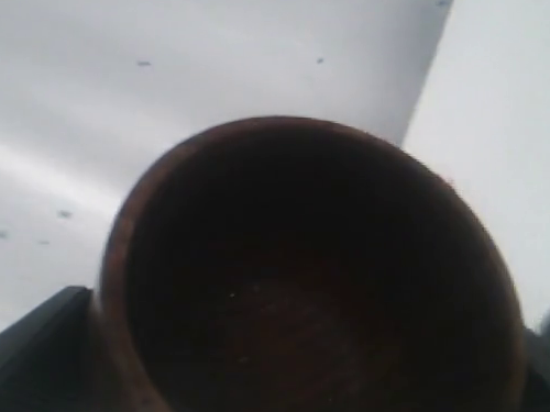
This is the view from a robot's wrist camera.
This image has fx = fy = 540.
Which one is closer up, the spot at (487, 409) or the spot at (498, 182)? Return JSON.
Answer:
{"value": "spot at (487, 409)"}
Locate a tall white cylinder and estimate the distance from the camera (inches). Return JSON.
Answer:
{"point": null, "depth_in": null}
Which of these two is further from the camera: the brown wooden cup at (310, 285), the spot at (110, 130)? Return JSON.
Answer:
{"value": "spot at (110, 130)"}
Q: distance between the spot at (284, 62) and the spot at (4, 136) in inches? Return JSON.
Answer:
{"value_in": 10.9}
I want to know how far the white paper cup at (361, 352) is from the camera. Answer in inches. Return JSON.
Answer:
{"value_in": null}
